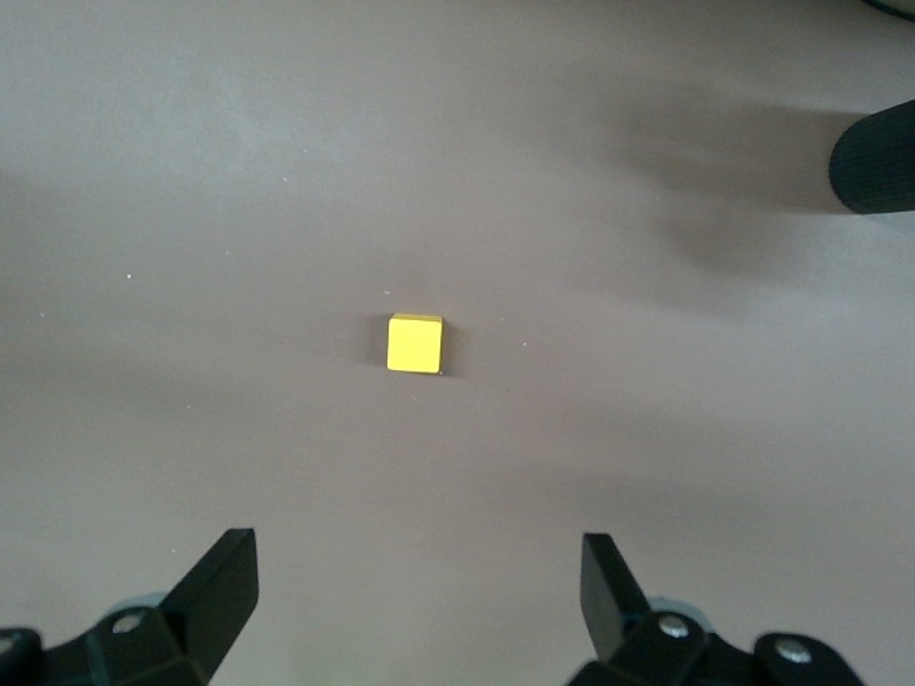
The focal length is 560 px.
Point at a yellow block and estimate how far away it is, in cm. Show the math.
Location: (415, 335)
Opposite edges: (412, 370), (416, 315)
Size in the image = sqrt((416 - 412)^2 + (370 - 315)^2) = 55 px
Physical size ≈ 5.3 cm
Depth = focal length * physical size / size in the image = 560 * 5.3 / 55 = 54.0 cm
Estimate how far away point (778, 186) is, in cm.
54.9
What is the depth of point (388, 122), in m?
0.543
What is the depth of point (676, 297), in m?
0.569
